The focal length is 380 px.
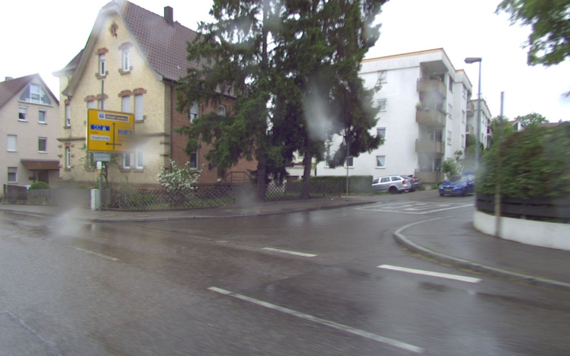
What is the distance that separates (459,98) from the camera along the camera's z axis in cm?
4072

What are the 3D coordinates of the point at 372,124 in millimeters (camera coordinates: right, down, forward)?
(4704, -2821, 20266)

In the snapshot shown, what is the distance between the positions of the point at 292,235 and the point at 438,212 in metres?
8.46

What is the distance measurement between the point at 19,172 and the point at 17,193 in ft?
31.3

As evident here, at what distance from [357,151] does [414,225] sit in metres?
10.4

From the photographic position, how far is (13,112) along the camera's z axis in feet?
119

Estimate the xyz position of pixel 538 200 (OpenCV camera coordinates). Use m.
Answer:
(4.94, 0.43, 7.32)

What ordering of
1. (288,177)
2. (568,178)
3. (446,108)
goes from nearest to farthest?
(568,178) → (288,177) → (446,108)

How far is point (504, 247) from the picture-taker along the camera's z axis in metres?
7.87

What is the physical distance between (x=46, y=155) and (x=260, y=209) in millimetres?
32368

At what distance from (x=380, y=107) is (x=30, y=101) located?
35.3 m

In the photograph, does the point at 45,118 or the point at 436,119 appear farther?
the point at 45,118

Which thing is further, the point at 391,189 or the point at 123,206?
the point at 391,189

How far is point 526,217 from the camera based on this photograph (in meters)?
7.86

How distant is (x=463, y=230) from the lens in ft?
31.8

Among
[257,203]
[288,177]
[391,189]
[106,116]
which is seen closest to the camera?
[257,203]

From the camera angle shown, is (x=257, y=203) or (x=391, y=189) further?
(x=391, y=189)

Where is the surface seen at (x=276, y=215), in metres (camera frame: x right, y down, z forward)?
(-0.34, 1.51, 15.74)

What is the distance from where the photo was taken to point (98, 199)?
19.9m

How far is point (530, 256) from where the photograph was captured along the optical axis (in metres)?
7.26

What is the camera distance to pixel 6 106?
1408 inches

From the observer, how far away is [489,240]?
341 inches

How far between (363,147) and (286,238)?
13.4 meters
